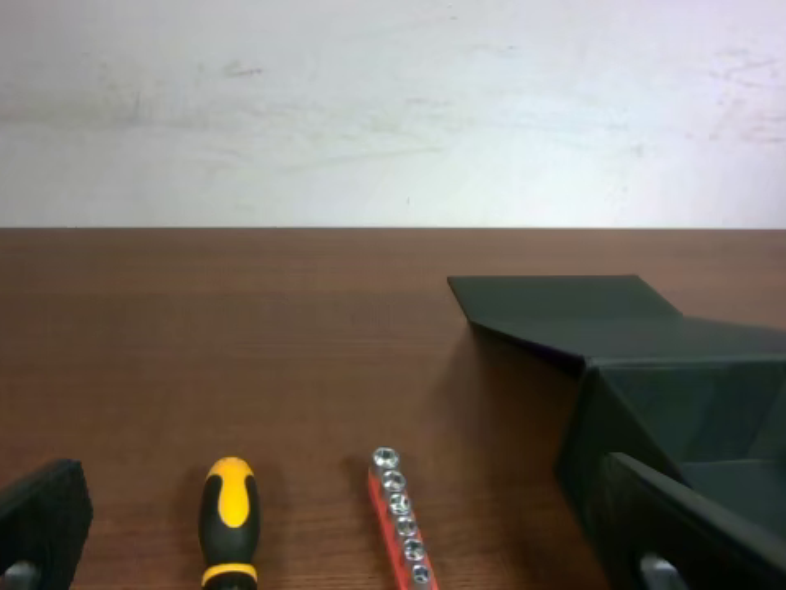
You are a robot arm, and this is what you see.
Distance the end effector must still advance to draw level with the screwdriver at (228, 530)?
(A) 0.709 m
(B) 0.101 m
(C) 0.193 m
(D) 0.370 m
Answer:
B
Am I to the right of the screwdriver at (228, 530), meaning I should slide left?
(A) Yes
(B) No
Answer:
A
